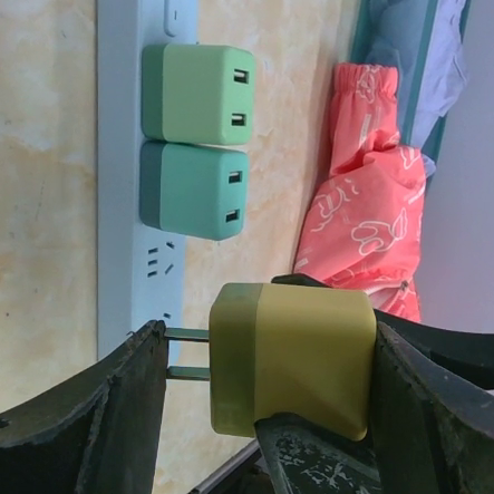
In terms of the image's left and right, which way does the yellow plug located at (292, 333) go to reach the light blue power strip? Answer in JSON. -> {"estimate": "left"}
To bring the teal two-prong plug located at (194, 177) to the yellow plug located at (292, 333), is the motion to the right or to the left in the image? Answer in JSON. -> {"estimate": "right"}
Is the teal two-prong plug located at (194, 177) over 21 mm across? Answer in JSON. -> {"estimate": true}
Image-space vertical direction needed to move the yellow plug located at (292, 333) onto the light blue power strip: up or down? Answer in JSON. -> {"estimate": "up"}
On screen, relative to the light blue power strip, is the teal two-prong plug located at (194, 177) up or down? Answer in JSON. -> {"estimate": "up"}
